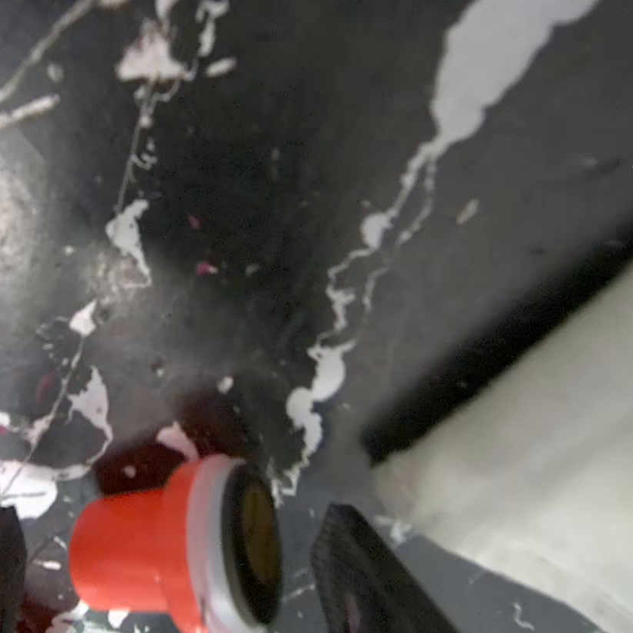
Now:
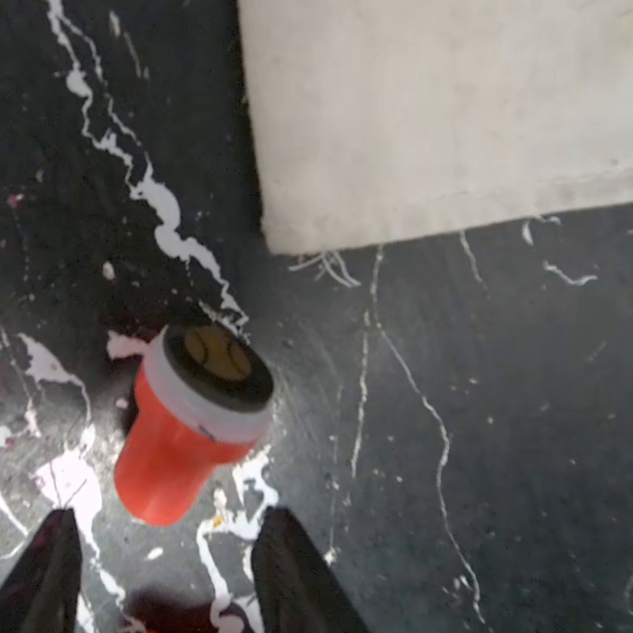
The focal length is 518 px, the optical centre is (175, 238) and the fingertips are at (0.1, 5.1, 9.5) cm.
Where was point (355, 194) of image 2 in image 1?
[481, 514]
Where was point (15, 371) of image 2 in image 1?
[59, 387]
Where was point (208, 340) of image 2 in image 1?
[259, 512]
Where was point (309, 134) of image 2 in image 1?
[509, 459]
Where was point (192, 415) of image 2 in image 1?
[203, 578]
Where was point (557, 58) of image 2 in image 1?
out of view
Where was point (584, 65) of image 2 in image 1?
out of view
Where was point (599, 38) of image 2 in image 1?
out of view
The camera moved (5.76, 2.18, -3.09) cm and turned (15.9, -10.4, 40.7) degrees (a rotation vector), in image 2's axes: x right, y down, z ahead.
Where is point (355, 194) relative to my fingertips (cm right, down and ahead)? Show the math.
Match in image 1: (481, 514)
Lens distortion: small
Corrected for the turn = (481, 514) rotated by (-15.9, 10.4, -40.7) degrees = (892, 365)
Disparity in x = 892 − 355 = 537 px
Pixels from centre = 892 − 175 = 717 px
Depth = (focal length × move right − pixels from centre × move ahead) ÷ disparity = (518 × 5.76 − 717 × (-3.09)) ÷ 537 = (2983.68 − (-2215.53)) ÷ 537 = 5199.21 ÷ 537 = 9.7 cm
Right of the camera = (x − centre x) × depth ÷ focal length = (355 − 175) × 9.7 ÷ 518 = 3.4 cm
Down from the camera = (y − centre y) × depth ÷ focal length = (194 − 238) × 9.7 ÷ 518 = -0.8 cm
From the fingertips = (right, down, depth) − fingertips = (3.4, -0.8, 9.7) − (0.1, 5.1, 9.5) = (3.3, -5.9, 0.2) cm
If I closed now, would that point be between the fingertips? no
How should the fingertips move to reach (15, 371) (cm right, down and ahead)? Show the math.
Match in image 1: (59, 387)
Lens distortion: small
Corrected for the turn = (59, 387) rotated by (-15.9, 10.4, -40.7) degrees = (334, 561)
Disparity in x = 334 − 15 = 319 px
Pixels from centre = 334 − 175 = 159 px
Depth = (focal length × move right − pixels from centre × move ahead) ÷ disparity = (518 × 5.76 − 159 × (-3.09)) ÷ 319 = (2983.68 − (-491.31)) ÷ 319 = 3474.99 ÷ 319 = 10.9 cm
Right of the camera ≈ -3.4 cm
Down from the camera ≈ 2.6 cm
From the fingertips = (right, down, depth) − fingertips = (-3.4, 2.6, 10.9) − (0.1, 5.1, 9.5) = (-3.5, -2.5, 1.4) cm
If I closed now, would that point be between the fingertips? no
